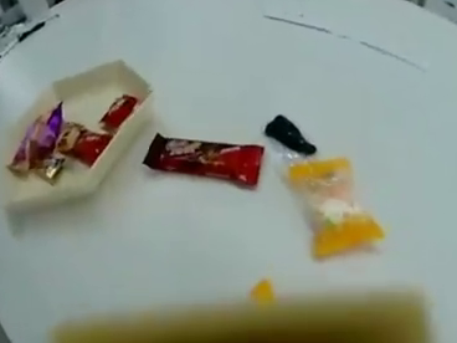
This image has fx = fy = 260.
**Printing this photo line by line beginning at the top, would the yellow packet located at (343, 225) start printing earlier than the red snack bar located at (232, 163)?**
No

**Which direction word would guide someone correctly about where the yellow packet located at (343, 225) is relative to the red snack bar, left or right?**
Right

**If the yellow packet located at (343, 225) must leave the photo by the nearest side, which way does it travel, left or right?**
Right

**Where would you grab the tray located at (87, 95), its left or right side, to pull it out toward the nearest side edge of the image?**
Left

